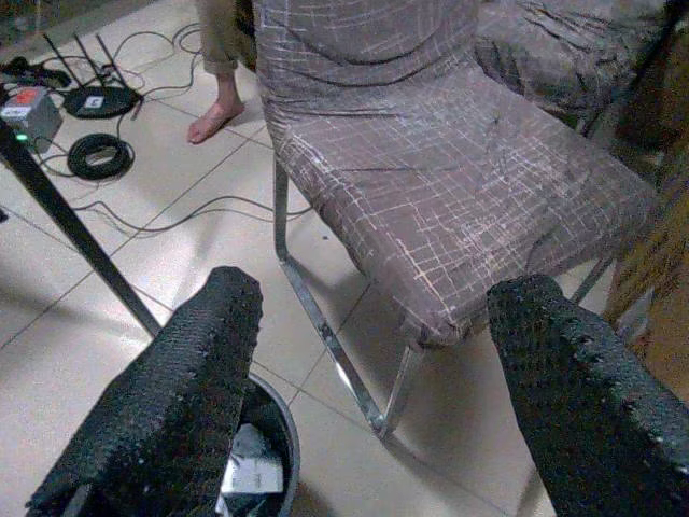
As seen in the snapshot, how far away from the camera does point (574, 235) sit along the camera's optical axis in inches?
18.80

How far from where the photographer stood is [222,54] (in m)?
1.067

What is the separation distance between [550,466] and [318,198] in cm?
47.6

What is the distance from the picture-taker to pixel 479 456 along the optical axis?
70.2cm

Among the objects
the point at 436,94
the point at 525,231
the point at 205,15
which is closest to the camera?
the point at 525,231

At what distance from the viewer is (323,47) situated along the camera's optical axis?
0.573 metres

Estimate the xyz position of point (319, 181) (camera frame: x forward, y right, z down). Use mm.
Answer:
(531, -31, -86)

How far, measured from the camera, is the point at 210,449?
70 millimetres

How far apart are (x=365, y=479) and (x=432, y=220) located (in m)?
0.445

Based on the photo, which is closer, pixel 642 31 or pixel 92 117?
pixel 642 31

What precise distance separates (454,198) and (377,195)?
8.8cm

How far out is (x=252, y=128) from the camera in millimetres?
1202

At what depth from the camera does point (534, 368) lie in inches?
3.24

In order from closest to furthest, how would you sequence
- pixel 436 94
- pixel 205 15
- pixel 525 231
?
pixel 525 231 → pixel 436 94 → pixel 205 15

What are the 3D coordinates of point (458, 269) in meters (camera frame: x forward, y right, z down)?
(0.434, 0.112, 0.017)

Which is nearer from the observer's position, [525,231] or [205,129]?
[525,231]

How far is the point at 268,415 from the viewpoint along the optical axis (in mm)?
578

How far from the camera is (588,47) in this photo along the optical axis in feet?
2.380

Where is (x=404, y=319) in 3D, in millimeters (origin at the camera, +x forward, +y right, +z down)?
(429, 58, 66)

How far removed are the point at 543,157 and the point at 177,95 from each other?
1.113 m

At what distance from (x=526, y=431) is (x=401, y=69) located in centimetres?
63.6

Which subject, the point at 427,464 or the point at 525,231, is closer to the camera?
the point at 525,231

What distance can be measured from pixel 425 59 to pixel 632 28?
42.8 cm
